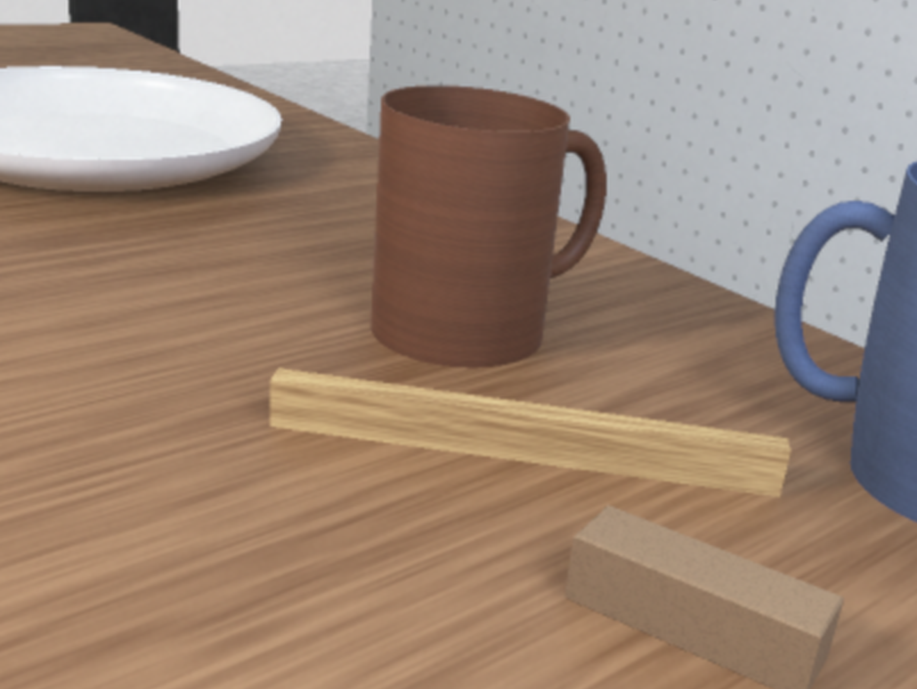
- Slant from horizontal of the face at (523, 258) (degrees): 90
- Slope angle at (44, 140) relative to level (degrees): 0
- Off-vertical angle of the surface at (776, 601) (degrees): 89
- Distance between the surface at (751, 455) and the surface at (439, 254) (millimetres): 147
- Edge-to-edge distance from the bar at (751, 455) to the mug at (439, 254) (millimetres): 60
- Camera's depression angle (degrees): 24
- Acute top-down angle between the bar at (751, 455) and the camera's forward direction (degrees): 84
